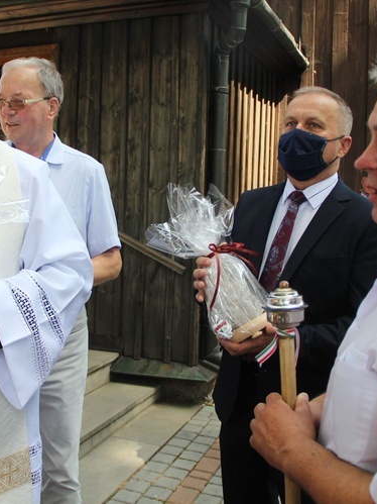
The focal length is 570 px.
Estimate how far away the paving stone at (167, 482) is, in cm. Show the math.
Edge pixels: (156, 481), (177, 485)
True size ≈ 14.8 cm
Size in the image = √((177 − 156)² + (485 − 481)²) = 21 px
Distance = focal length × true size / size in the image = 570 × 14.8 / 21 = 401.7 cm
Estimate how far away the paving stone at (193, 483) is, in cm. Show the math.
Edge pixels: (184, 479), (206, 485)
True size ≈ 15.3 cm
Size in the image = √((206 − 184)² + (485 − 479)²) = 23 px
Distance = focal length × true size / size in the image = 570 × 15.3 / 23 = 379.2 cm
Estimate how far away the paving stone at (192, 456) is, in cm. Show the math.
Edge pixels: (177, 459), (204, 452)
True size ≈ 21.1 cm
Size in the image = √((204 − 177)² + (459 − 452)²) = 28 px
Distance = focal length × true size / size in the image = 570 × 21.1 / 28 = 429.5 cm
